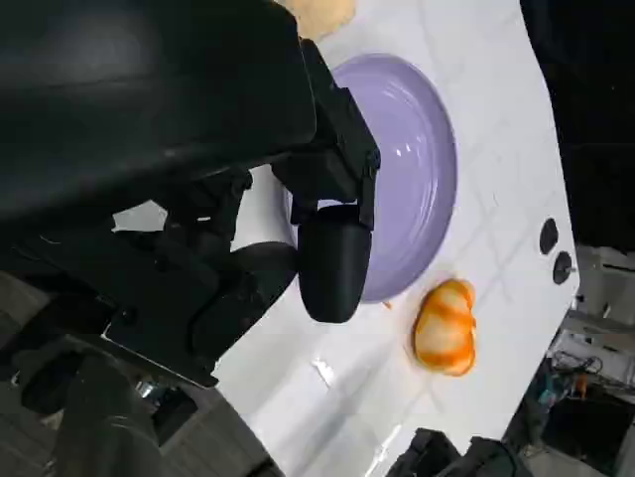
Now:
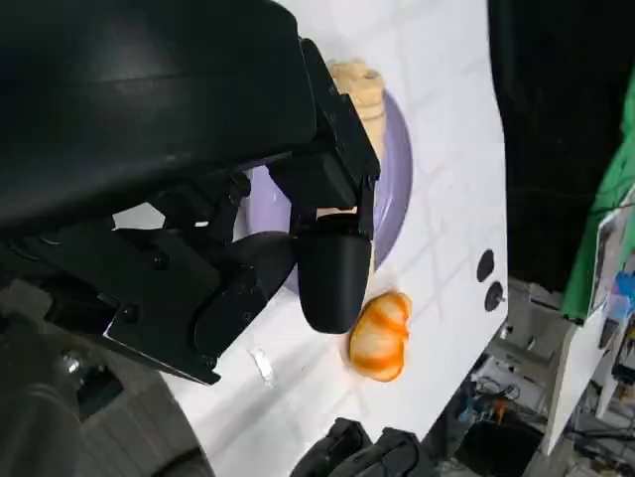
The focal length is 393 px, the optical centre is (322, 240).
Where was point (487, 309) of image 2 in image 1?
[556, 282]
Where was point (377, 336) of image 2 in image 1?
[442, 329]
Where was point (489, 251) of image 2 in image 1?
[550, 220]
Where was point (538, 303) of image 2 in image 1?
[611, 267]
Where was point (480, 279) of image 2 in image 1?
[545, 252]
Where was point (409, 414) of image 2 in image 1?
[488, 409]
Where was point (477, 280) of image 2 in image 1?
[541, 253]
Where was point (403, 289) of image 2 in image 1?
[463, 275]
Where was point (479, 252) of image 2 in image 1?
[540, 223]
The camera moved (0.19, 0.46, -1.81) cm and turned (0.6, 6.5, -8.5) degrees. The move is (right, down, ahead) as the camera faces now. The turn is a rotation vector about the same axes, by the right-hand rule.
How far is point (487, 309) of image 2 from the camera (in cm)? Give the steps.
Same point in image 1: (556, 282)
Lens distortion: small
With the camera's turn undone = (556, 282) rotated by (-0.6, -6.5, 8.5) degrees = (491, 313)
Parallax in x = 491 - 487 = 4 px, too small to triangulate
Depth by eye ~ 69.0 cm
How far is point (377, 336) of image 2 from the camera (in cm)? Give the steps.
Same point in image 1: (442, 329)
Lens distortion: small
With the camera's turn undone = (442, 329) rotated by (-0.6, -6.5, 8.5) degrees = (381, 344)
Parallax in y = 344 - 336 = 8 px, too small to triangulate
Depth by eye ~ 41.4 cm
